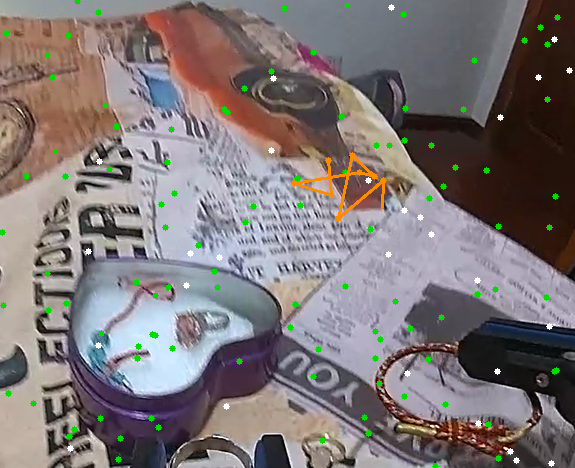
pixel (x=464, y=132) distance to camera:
90 inches
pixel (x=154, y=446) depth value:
4 inches
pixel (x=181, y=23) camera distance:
30 inches
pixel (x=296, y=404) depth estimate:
9 inches
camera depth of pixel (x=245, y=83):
28 inches
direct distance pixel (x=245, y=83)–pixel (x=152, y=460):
27 inches
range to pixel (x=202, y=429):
8 inches
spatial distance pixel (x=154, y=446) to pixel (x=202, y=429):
4 inches
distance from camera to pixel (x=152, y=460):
4 inches
